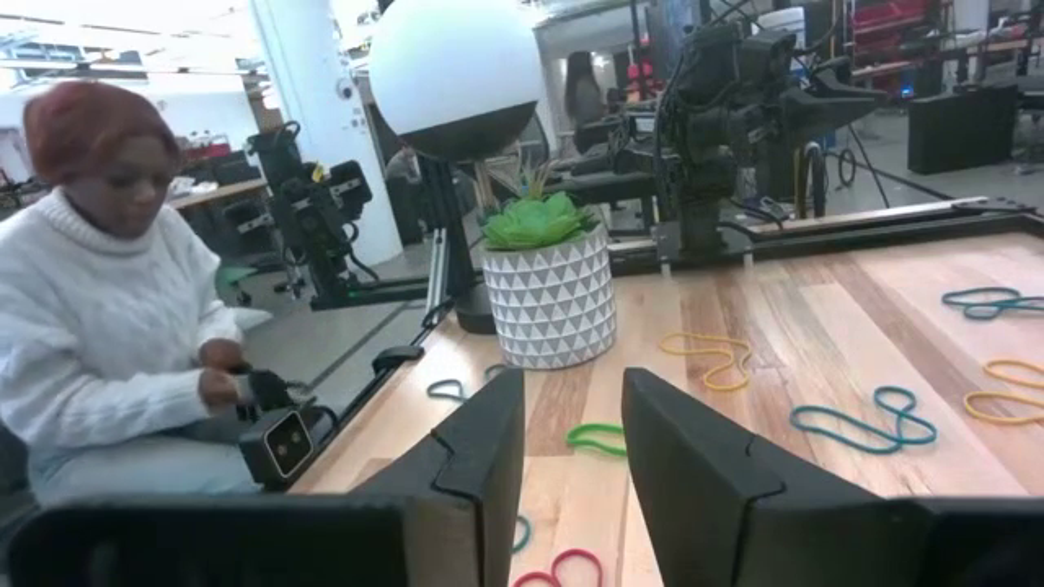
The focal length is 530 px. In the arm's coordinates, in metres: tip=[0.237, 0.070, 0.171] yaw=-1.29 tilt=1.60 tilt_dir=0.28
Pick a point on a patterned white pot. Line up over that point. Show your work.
Patterned white pot: pixel (548, 282)
Spot straight below the gripper: below the picture
Gap right in the picture ≈ -0.003 m
Gap up in the picture ≈ 0.385 m
Picture right, in the arm's axes = (cos(yaw), sin(yaw)) = (cos(-1.29), sin(-1.29)) = (0.277, -0.961)
Picture up, in the arm's axes = (-sin(yaw), cos(yaw)) = (0.961, 0.277)
Move = gap right · picture right + gap up · picture up = -0.003 · (0.277, -0.961) + 0.385 · (0.961, 0.277) = (0.369, 0.110) m
New position = tip + move = (0.237, 0.070) + (0.369, 0.110) = (0.606, 0.180) m
Length of the move = √(0.369² + 0.110²) = 0.385 m
Already lined up (within 0.02 m)? 0.385 ≥ 0.02, so no
